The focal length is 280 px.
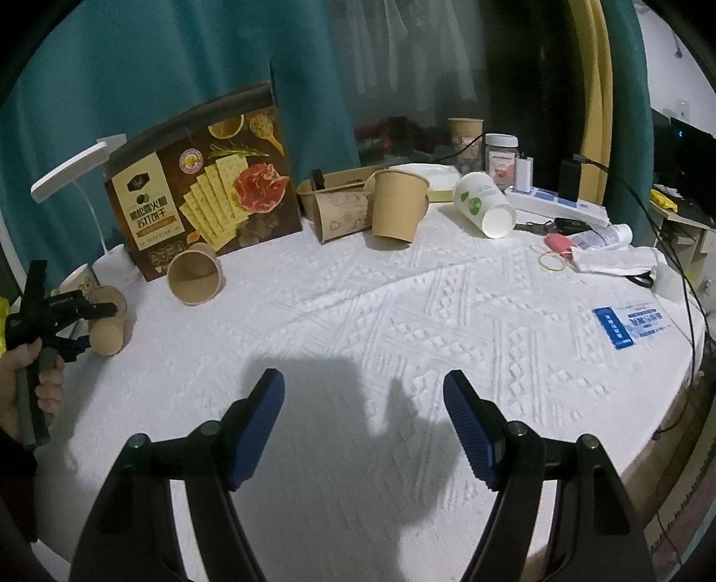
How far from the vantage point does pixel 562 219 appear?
1.051ft

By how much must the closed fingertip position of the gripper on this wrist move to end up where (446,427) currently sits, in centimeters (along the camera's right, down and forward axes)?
(5.4, 4.7, 3.1)

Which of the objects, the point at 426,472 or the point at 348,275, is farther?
the point at 348,275

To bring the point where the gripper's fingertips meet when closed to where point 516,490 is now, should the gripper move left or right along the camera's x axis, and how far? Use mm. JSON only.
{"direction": "right", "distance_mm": 36}

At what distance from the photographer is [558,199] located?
35.0 centimetres

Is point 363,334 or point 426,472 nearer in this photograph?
point 426,472

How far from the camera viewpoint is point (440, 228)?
1.225ft

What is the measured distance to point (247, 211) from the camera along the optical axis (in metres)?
0.40

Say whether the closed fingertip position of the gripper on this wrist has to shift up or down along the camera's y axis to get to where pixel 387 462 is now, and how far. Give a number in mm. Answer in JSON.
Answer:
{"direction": "down", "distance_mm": 64}

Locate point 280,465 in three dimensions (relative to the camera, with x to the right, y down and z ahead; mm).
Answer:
(-54, 111, 154)

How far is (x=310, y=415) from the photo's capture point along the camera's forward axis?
0.600 ft

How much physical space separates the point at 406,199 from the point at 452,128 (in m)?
0.31

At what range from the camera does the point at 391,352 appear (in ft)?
0.72

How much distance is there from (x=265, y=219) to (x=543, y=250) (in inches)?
16.35

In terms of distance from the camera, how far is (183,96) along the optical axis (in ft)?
1.08

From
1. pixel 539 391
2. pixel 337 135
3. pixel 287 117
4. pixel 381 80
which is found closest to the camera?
pixel 539 391

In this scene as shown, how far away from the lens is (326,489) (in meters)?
0.14

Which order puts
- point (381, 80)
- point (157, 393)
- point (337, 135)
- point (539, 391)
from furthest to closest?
point (381, 80) > point (337, 135) > point (157, 393) > point (539, 391)

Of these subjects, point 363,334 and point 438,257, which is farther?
point 438,257

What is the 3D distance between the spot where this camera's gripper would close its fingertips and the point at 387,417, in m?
0.07

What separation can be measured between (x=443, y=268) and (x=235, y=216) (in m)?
0.33

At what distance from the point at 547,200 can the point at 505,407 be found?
365 millimetres

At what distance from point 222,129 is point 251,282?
24.0 centimetres

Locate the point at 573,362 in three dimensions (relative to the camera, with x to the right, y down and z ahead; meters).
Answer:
(0.173, 0.051, 0.170)

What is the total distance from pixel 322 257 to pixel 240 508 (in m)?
0.30

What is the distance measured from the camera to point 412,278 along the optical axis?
0.28 meters

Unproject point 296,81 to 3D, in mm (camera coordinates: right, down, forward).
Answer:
(-113, -382, 359)
